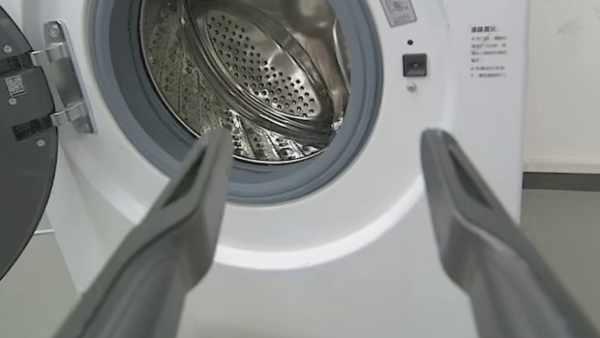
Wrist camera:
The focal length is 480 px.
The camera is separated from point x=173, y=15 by 34 inches.
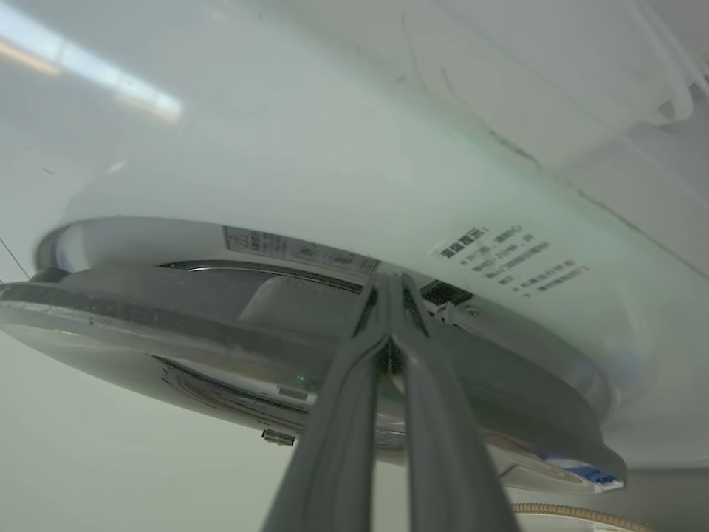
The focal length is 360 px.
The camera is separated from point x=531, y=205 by 4 inches.
